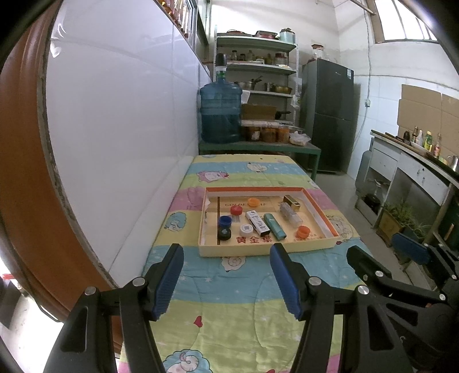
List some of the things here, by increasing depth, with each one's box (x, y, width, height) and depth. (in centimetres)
- black bottle cap: [217, 228, 15, 13], 36.7 cm
- white bottle cap: [240, 224, 14, 13], 37.6 cm
- orange bottle cap: [296, 226, 14, 13], 37.7 cm
- blue bottle cap: [218, 215, 14, 13], 39.9 cm
- teal tube: [263, 213, 24, 27], 40.2 cm
- clear plastic bottle: [280, 202, 23, 26], 42.7 cm
- red bottle cap: [230, 205, 13, 10], 43.0 cm
- orange bottle cap: [248, 197, 12, 10], 47.9 cm
- black bottle cap: [215, 53, 12, 14], 82.8 cm
- clear plastic bottle: [200, 53, 42, 90], 97.0 cm
- dark gray refrigerator: [299, 59, 56, 113], 169.6 cm

